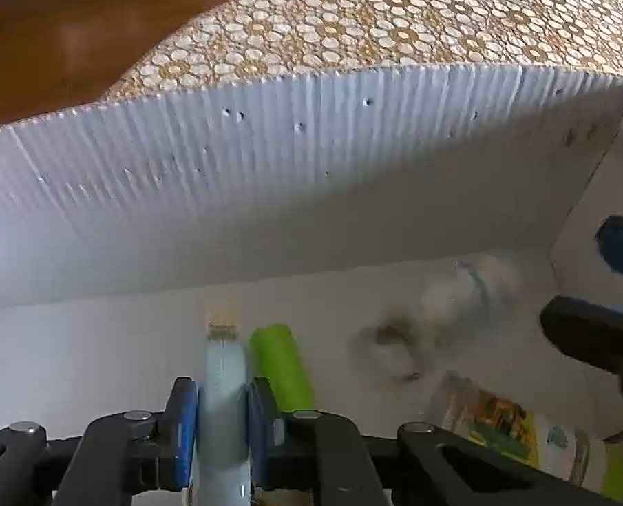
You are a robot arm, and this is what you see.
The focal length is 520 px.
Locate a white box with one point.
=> (226,181)
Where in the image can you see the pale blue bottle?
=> (224,401)
